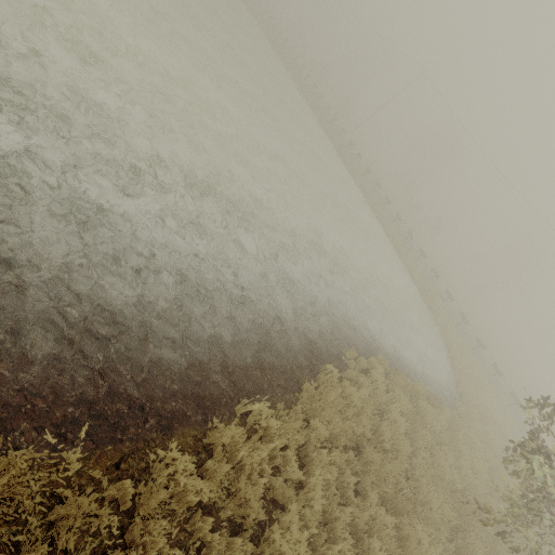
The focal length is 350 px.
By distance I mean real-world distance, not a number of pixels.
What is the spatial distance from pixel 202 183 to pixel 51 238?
15.9ft

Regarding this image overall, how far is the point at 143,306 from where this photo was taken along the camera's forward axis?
5.43 meters

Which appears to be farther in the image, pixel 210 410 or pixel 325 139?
pixel 325 139

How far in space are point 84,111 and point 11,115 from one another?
175cm

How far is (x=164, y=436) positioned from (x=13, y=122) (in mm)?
5379

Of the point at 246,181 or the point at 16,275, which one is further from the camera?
the point at 246,181

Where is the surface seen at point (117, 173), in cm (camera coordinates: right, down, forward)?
(-306, -201, 689)

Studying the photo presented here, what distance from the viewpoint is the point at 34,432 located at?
357 centimetres

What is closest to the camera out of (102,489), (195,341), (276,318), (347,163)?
(102,489)

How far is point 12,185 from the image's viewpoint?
503cm

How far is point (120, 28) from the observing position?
37.5 feet

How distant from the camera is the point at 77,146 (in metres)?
6.52

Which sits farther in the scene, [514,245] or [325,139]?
[514,245]

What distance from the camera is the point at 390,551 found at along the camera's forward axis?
5.58 meters

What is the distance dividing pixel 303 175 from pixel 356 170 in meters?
14.1

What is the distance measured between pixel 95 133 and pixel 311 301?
6.40 metres

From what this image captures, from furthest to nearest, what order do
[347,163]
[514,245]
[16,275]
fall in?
[514,245]
[347,163]
[16,275]

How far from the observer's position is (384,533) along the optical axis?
5708mm

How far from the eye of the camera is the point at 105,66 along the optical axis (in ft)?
30.0

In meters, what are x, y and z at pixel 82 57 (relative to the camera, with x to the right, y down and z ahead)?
(-4.64, -5.29, 8.57)
